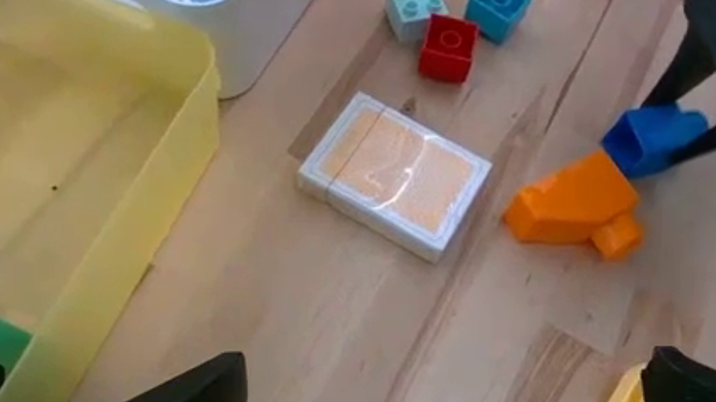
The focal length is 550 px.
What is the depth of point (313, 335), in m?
0.290
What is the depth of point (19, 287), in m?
0.279
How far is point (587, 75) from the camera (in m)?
0.373
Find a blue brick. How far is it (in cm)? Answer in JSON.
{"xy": [652, 133], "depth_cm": 32.1}
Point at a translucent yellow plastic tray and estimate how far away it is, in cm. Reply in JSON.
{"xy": [31, 94], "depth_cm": 31.6}
